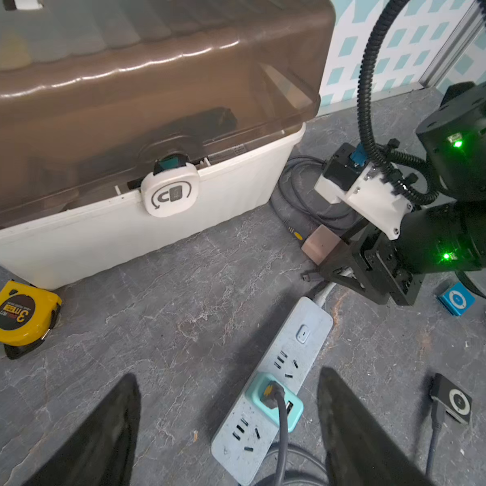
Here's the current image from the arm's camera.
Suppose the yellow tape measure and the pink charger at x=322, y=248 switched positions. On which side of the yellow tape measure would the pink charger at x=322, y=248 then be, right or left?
left
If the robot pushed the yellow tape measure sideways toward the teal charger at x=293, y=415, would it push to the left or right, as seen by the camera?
right
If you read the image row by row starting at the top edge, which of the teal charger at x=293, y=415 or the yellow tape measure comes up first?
the yellow tape measure
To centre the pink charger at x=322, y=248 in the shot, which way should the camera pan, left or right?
right
